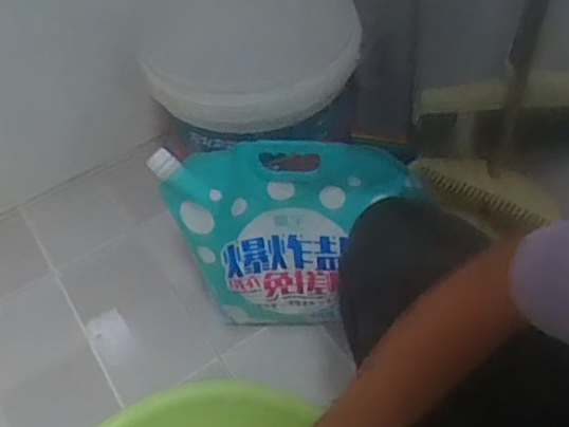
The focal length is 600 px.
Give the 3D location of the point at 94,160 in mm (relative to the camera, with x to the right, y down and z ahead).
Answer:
(-331, -93, 1049)

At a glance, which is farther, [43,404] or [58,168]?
[58,168]

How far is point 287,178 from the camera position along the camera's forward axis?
0.724 m

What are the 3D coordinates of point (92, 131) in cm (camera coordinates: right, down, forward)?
(-31.6, -13.5, 99.1)

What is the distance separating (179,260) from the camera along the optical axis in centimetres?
101.7

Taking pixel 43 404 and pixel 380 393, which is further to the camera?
pixel 43 404

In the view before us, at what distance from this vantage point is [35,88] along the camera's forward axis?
0.891 metres

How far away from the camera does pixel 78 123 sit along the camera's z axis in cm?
96.8

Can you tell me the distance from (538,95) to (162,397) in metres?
0.636

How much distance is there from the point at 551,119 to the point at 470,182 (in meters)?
0.160

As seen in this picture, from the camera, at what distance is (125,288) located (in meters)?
0.986

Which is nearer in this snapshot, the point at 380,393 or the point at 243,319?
the point at 380,393

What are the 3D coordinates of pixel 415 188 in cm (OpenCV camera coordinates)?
(15.6, -3.0, 71.7)

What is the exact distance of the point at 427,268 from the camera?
1.639 feet

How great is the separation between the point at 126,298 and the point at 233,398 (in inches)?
14.14

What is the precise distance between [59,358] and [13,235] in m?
0.275

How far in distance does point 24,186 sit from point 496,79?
793mm

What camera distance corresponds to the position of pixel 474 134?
91.7cm

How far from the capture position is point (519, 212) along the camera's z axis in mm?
952

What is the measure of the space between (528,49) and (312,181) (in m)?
0.354

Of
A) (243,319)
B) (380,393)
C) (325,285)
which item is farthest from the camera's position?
(243,319)

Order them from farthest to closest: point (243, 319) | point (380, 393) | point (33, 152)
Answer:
point (33, 152) → point (243, 319) → point (380, 393)

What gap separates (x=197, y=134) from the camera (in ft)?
2.934
